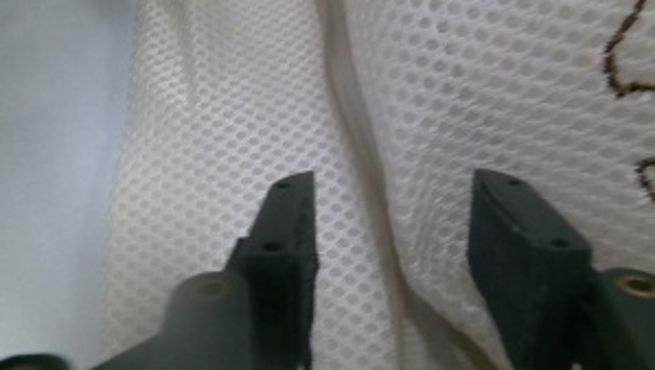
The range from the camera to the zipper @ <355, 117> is 5.6 inches.
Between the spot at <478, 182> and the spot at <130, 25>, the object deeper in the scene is the spot at <130, 25>.
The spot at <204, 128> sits 5.9 inches from the camera.
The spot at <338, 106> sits 5.7 inches from the camera.
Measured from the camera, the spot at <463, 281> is 3.7 inches away.
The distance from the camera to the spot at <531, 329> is 2.8 inches.
